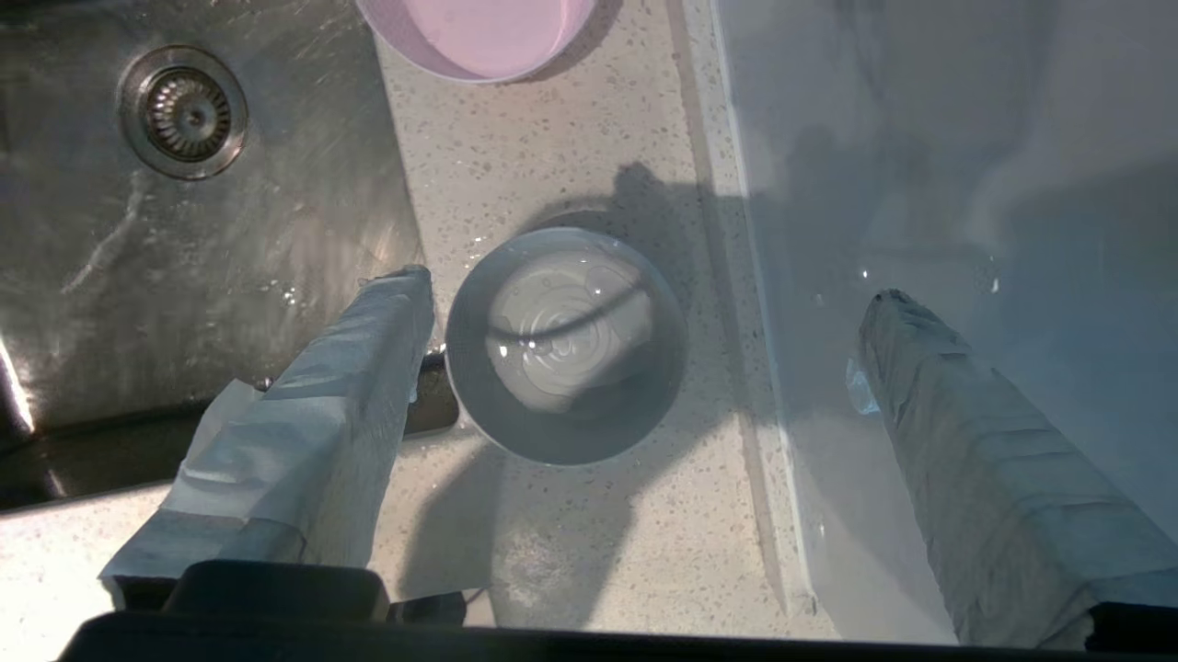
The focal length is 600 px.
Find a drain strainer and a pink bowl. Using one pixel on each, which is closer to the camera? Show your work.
Drain strainer: at (181, 102), depth ≈ 54.7 cm
Pink bowl: at (472, 39), depth ≈ 31.4 cm
Comparison: 31.4 < 54.7
Closer: pink bowl
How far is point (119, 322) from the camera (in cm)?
57.0
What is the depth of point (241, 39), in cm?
53.7
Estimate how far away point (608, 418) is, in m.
0.325
